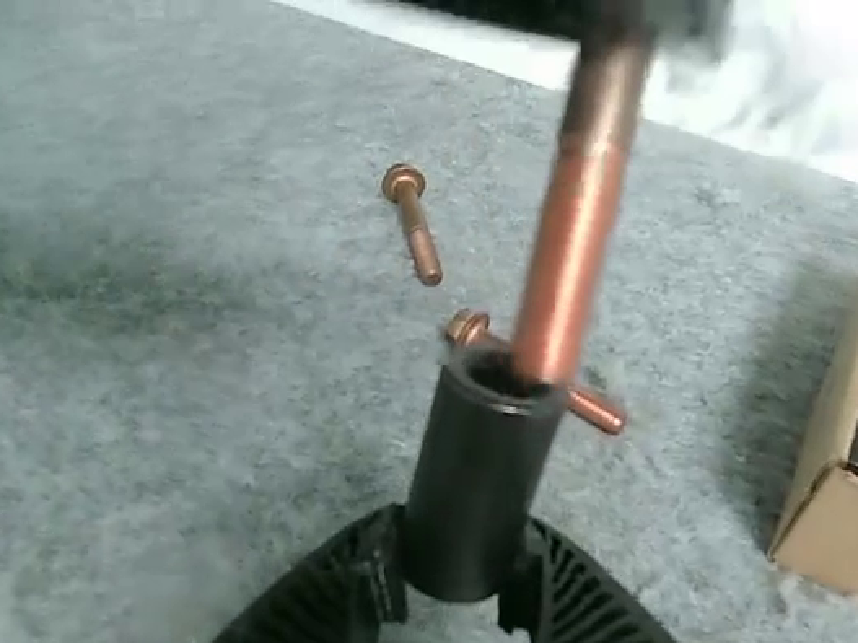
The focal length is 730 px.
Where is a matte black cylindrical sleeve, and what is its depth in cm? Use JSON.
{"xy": [494, 424], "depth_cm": 9.9}
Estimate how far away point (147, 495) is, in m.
0.221
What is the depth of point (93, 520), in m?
0.213
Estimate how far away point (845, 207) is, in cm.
39.1
